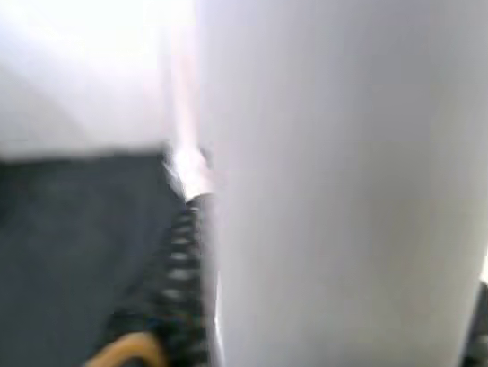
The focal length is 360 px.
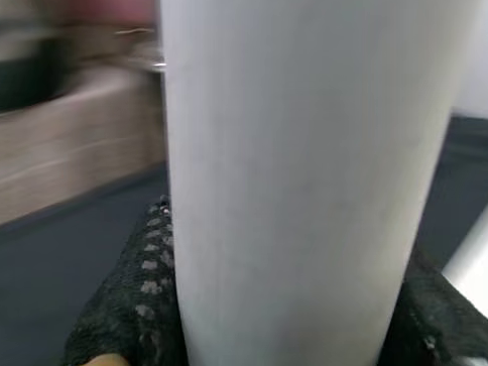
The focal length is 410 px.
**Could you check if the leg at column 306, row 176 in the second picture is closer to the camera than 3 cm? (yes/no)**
no

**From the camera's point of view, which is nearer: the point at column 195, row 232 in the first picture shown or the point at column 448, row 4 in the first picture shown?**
point at column 448, row 4 in the first picture shown

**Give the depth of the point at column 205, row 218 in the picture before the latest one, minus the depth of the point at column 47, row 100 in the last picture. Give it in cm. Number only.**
-65.2

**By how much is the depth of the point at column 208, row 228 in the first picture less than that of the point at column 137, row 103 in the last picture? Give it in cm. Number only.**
75.1

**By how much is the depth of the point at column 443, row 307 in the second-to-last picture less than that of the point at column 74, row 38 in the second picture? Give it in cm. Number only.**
71.4

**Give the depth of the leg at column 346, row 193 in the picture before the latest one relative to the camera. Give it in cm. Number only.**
5.2

